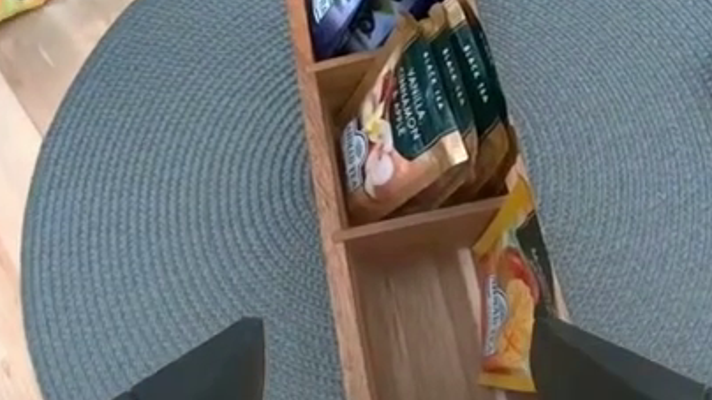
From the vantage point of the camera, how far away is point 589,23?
29.0 centimetres

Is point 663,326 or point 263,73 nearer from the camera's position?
point 663,326

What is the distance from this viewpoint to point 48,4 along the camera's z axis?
0.36 metres

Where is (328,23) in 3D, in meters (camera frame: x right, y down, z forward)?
(-0.012, -0.074, 0.248)

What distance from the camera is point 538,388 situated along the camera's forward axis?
10.2cm

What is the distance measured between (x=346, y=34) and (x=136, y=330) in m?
0.17

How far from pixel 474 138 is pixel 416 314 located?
0.08m

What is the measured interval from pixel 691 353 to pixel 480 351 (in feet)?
0.28

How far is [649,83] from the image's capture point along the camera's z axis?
0.895 feet

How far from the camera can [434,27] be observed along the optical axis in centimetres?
21.5

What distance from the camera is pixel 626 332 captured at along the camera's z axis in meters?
0.23

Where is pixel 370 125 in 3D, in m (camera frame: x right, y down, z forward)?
(0.006, -0.030, 0.241)

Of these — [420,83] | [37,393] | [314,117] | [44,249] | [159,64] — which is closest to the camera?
[420,83]

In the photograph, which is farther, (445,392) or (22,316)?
(22,316)

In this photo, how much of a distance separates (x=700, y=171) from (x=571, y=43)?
8.6 cm

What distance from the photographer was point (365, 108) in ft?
0.82

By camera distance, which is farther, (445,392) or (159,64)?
(159,64)

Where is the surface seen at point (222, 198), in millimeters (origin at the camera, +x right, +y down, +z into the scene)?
(-66, -1, 284)

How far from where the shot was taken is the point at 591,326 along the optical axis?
234 millimetres

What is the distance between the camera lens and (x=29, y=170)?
31.1 centimetres

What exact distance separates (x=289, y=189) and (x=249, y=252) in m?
0.04

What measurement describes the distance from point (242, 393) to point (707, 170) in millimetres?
243

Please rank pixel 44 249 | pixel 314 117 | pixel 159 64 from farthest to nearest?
1. pixel 159 64
2. pixel 44 249
3. pixel 314 117
